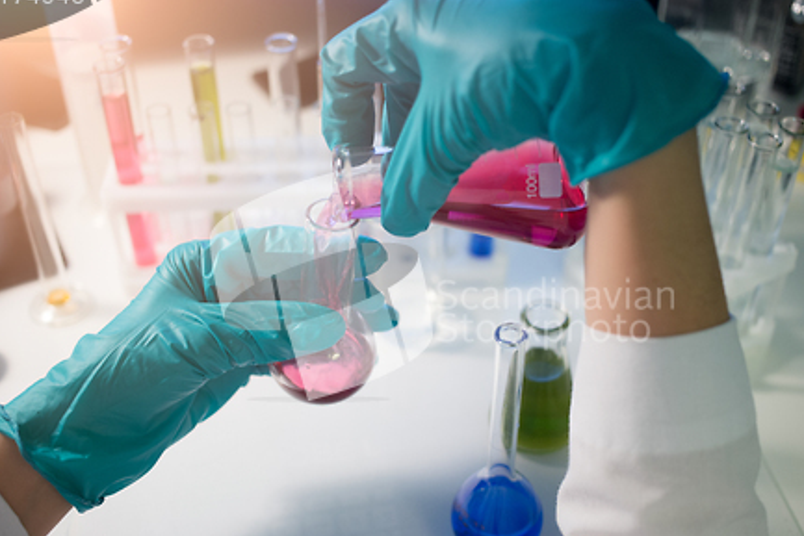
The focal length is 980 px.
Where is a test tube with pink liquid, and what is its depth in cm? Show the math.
Location: (125, 149)
Edge pixels: (108, 54), (147, 266)
Span in the image = sqrt((147 - 108)^2 + (266 - 54)^2) = 216 px
Real span ≈ 14.4 cm
Distance from the camera = focal length * real span / span in the image = 980 * 14.4 / 216 = 65.3 cm
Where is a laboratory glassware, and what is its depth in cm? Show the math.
Location: (483, 193)
Edge pixels: (335, 177), (585, 206)
Span in the image = sqrt((585 - 335)^2 + (206 - 177)^2) = 252 px
Real span ≈ 13.5 cm
Distance from the camera = focal length * real span / span in the image = 980 * 13.5 / 252 = 52.5 cm
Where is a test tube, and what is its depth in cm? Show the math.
Location: (39, 230)
Edge pixels: (8, 114), (65, 323)
Span in the image = sqrt((65 - 8)^2 + (323 - 114)^2) = 217 px
Real span ≈ 15.3 cm
Distance from the camera = focal length * real span / span in the image = 980 * 15.3 / 217 = 69.1 cm
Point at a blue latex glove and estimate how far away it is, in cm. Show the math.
Location: (169, 360)
Edge pixels: (32, 464), (374, 242)
Span in the image = sqrt((374 - 32)^2 + (464 - 242)^2) = 408 px
Real span ≈ 21.9 cm
Distance from the camera = focal length * real span / span in the image = 980 * 21.9 / 408 = 52.6 cm
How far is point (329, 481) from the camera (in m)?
0.583
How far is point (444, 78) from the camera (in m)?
0.461
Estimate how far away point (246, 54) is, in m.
0.922
